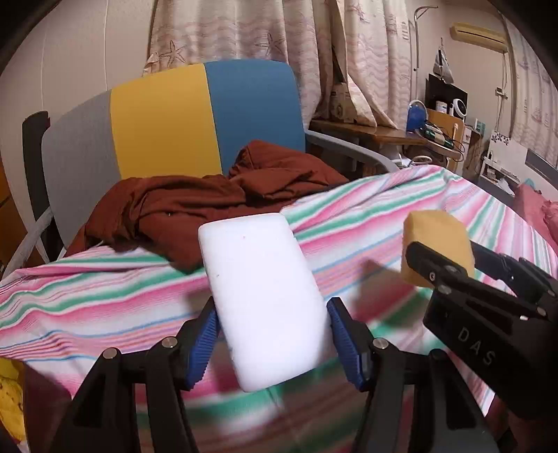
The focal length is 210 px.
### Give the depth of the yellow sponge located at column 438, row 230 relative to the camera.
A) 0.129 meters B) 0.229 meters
A)

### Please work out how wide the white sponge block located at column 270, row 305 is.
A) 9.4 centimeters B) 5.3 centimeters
B)

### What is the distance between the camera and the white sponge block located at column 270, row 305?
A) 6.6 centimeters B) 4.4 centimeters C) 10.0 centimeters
C)

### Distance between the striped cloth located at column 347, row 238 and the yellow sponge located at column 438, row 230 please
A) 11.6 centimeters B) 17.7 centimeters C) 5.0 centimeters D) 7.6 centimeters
A)

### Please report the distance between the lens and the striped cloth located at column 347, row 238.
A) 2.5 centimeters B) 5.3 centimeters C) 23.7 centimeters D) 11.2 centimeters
C)

